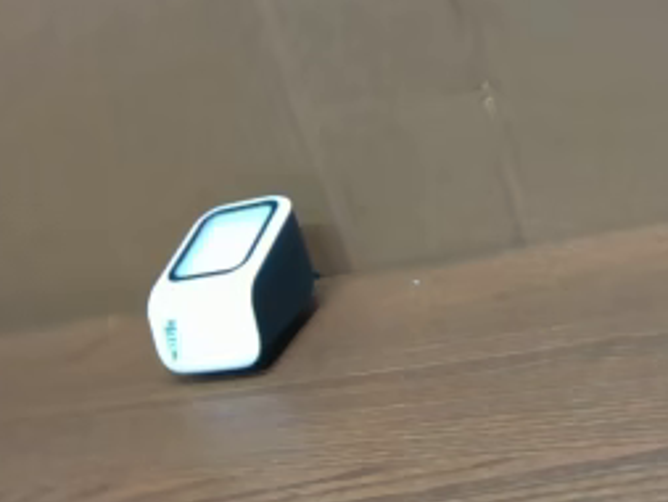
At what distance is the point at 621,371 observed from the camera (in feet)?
1.459

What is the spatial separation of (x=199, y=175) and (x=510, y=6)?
11.77 inches

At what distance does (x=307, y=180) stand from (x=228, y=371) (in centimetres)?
17.5

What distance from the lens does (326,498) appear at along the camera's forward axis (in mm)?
435

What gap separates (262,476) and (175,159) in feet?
1.131

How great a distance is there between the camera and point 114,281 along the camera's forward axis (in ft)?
2.720

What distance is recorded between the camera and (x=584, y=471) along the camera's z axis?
0.382 metres

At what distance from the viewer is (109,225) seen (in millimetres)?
801

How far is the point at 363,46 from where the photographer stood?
0.626 m

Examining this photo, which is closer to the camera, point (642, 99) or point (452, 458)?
point (452, 458)

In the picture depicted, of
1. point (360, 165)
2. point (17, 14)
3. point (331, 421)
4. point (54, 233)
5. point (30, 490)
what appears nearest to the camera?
point (331, 421)

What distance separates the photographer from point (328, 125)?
2.182 ft

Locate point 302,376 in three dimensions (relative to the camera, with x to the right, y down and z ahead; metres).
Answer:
(-0.020, 0.084, 0.571)

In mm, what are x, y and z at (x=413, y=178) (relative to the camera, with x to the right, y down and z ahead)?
(62, -55, 656)

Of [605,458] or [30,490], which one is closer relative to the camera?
[605,458]

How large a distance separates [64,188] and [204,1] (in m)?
0.243

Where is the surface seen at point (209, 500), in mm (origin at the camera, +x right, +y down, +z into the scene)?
(-68, 138, 472)

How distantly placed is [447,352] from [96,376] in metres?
0.313

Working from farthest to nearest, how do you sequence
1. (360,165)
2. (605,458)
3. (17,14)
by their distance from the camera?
(17,14) > (360,165) > (605,458)

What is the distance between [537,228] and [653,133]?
110 millimetres

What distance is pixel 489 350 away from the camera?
1.681ft

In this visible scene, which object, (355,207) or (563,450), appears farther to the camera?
(355,207)

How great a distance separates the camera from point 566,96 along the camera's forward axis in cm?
58.5
